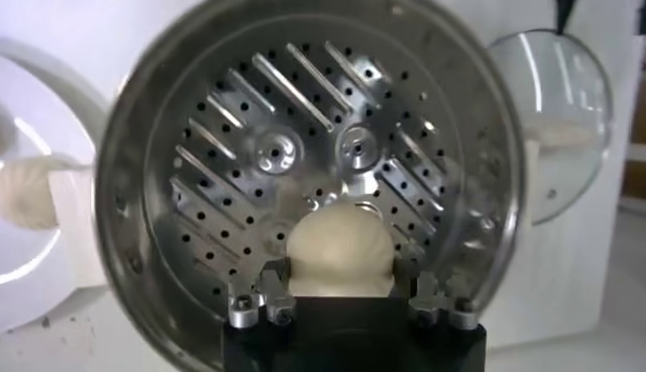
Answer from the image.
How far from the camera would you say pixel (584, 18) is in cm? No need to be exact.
47 centimeters
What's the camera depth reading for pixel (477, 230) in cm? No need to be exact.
29 centimeters
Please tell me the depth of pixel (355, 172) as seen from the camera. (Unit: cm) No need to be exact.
29 centimeters
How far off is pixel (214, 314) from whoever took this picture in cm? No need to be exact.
27 centimeters
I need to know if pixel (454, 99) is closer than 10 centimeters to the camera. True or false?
False
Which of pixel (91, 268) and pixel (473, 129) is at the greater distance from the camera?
Pixel (473, 129)
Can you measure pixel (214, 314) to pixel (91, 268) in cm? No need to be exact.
10 centimeters
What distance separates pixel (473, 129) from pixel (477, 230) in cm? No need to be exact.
9 centimeters
